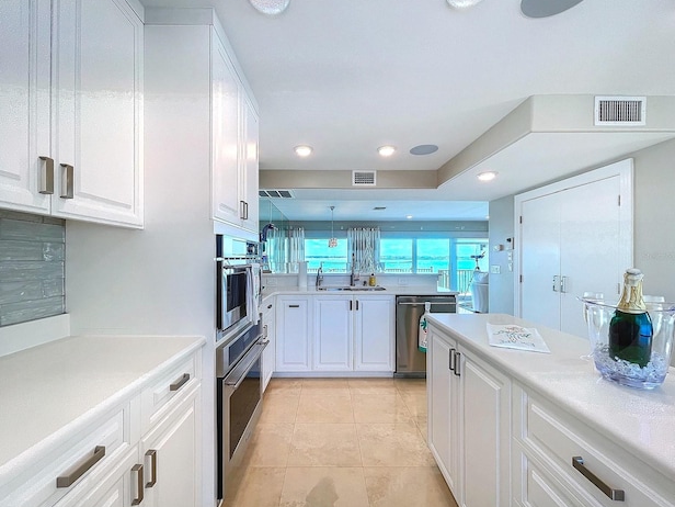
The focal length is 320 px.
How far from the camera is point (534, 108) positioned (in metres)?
1.96

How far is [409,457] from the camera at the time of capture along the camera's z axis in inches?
81.4

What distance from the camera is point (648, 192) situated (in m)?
2.36

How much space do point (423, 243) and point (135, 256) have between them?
25.4 ft

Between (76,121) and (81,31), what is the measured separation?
30cm

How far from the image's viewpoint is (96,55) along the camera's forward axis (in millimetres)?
1109

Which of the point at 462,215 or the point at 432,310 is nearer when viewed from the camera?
the point at 432,310

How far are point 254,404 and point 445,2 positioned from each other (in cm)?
231

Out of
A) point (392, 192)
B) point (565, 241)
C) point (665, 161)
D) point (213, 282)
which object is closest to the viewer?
point (213, 282)

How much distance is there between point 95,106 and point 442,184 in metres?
3.09

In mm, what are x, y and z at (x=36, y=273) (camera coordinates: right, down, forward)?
(-1193, 81, 1266)

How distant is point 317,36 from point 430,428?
2215 mm

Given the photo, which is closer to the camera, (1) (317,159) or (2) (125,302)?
(2) (125,302)

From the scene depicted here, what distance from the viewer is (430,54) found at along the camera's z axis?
61.3 inches

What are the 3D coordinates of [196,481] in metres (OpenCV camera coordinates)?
(-0.59, 0.95, 1.34)

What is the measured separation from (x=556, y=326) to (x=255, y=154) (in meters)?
3.26

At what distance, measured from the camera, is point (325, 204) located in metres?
5.54

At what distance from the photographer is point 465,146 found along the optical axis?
2.80 m

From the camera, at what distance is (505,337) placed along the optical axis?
1379mm

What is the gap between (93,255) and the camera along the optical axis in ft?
4.55

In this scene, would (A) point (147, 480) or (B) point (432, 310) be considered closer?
(A) point (147, 480)

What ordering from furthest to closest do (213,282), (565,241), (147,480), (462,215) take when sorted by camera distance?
(462,215) → (565,241) → (213,282) → (147,480)

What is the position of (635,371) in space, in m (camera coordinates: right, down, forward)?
(0.84, 0.33, 0.92)
